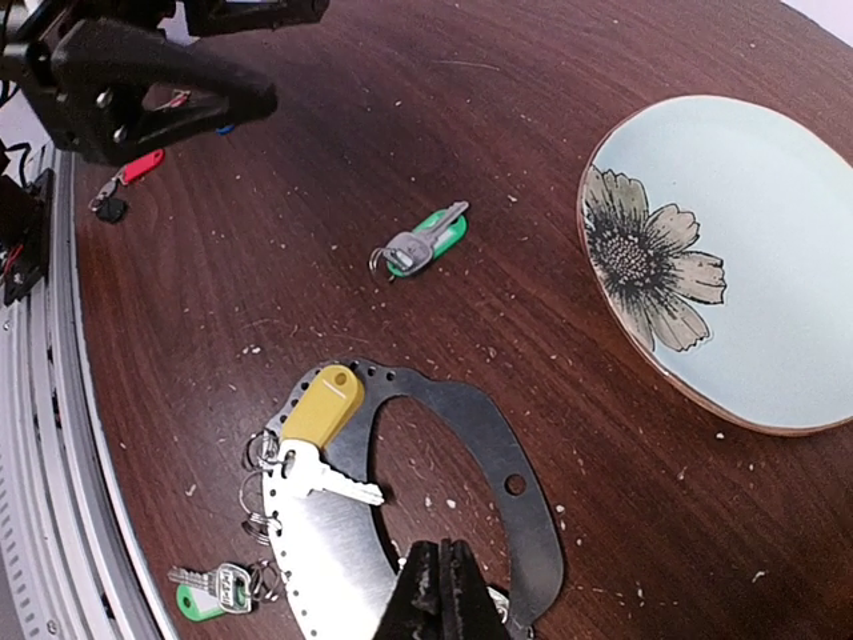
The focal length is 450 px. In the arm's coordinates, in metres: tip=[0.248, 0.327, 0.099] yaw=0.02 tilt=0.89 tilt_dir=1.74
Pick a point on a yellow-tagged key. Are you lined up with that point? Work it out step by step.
Yellow-tagged key: at (333, 399)
Going straight down, the gripper lands at: (439, 560)
Offset right in the picture ≈ -0.063 m
Offset up in the picture ≈ 0.065 m
Picture right, in the arm's axes = (cos(yaw), sin(yaw)) = (cos(0.02), sin(0.02)) = (1.000, 0.020)
Picture up, in the arm's axes = (-sin(yaw), cos(yaw)) = (-0.020, 1.000)
Move = offset right × picture right + offset up × picture up = -0.063 × (1.000, 0.020) + 0.065 × (-0.020, 1.000) = (-0.064, 0.064) m
New position = tip + move = (0.248, 0.327) + (-0.064, 0.064) = (0.184, 0.391) m
Distance to move = √((-0.064)² + 0.064²) = 0.091 m
Lined up (within 0.02 m)? 0.091 ≥ 0.02, so no
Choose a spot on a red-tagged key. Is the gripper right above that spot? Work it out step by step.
Red-tagged key: at (135, 174)
Going straight down, the gripper lands at: (439, 560)
Offset right in the picture ≈ -0.284 m
Offset up in the picture ≈ 0.274 m
Picture right, in the arm's axes = (cos(yaw), sin(yaw)) = (cos(0.02), sin(0.02)) = (1.000, 0.020)
Picture up, in the arm's axes = (-sin(yaw), cos(yaw)) = (-0.020, 1.000)
Move = offset right × picture right + offset up × picture up = -0.284 × (1.000, 0.020) + 0.274 × (-0.020, 1.000) = (-0.289, 0.268) m
New position = tip + move = (0.248, 0.327) + (-0.289, 0.268) = (-0.041, 0.595) m
Distance to move = √((-0.289)² + 0.268²) = 0.394 m
Lined up (within 0.02 m)? 0.394 ≥ 0.02, so no
